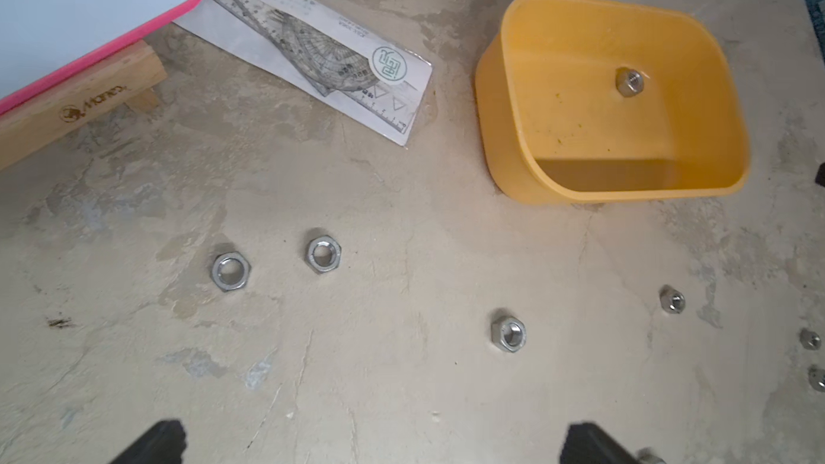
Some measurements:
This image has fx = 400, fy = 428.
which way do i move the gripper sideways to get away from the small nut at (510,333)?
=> left
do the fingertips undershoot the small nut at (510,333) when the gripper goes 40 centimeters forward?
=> No
